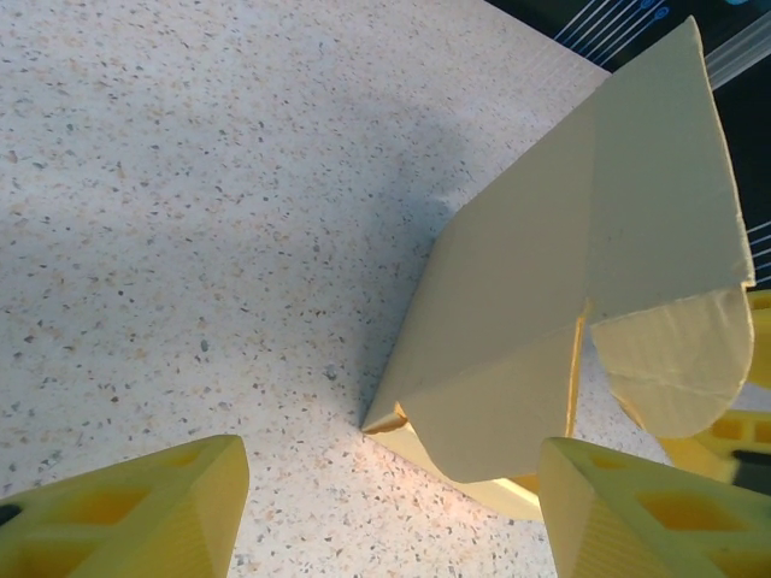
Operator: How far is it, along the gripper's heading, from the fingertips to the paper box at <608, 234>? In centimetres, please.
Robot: approximately 6.8 cm
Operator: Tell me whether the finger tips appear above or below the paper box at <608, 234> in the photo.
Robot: below
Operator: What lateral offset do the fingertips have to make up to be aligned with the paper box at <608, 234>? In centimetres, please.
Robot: right: 6.6 cm
